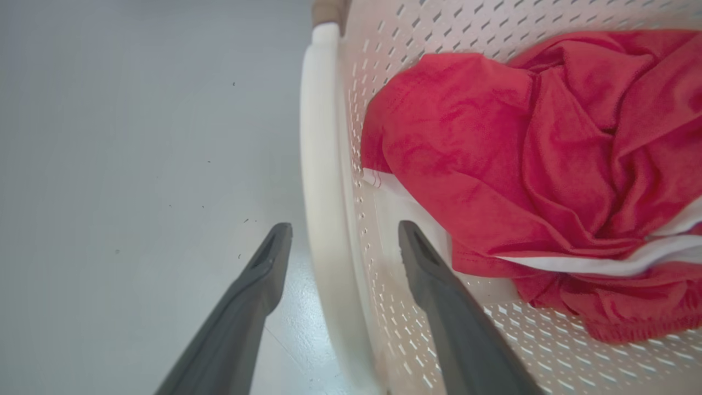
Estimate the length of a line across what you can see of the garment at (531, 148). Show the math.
True size ≈ 18.0 cm
Endpoints: (531, 49), (531, 303)
Size in the image = 303 − 49 = 254 px
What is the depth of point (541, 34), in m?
0.177
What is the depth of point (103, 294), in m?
0.230
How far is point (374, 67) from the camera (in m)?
0.166
